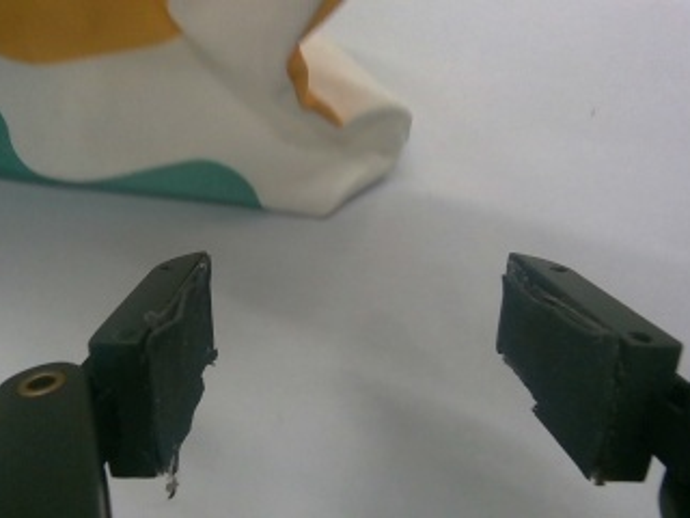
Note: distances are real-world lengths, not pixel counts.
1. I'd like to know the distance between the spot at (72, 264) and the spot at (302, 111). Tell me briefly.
Around 10.5 cm.
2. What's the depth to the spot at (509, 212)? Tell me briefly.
Depth: 18.6 cm.
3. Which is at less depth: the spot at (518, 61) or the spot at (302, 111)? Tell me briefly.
Should be the spot at (302, 111).
